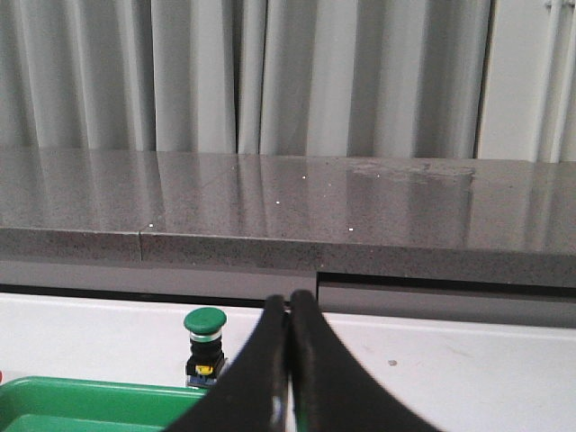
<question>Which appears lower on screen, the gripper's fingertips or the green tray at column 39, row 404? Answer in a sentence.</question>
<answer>In the picture, the green tray at column 39, row 404 appears lower than the gripper's fingertips.</answer>
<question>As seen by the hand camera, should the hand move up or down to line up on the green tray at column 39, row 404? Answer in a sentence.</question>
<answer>To aim directly at the green tray at column 39, row 404, the end effector must shift, in its own camera frame, down.</answer>
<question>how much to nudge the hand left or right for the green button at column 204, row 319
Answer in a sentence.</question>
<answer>Centering the tool tip on the green button at column 204, row 319 calls for a sideways translation of 7.7 cm to the left.</answer>
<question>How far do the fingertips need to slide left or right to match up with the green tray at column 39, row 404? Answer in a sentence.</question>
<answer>For the fingers to line up with the green tray at column 39, row 404, the hand should shift 22.0 cm to the left.</answer>
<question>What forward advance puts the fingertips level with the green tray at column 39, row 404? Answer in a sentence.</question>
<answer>Along where the gripper points, the separation between its tips and the green tray at column 39, row 404 is 20.5 cm.</answer>
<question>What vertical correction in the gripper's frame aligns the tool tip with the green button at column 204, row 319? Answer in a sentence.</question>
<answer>The TCP, moving up or down in the gripper frame to center on the green button at column 204, row 319, needs to go 16.7 cm down.</answer>
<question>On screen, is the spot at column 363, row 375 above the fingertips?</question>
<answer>No.</answer>
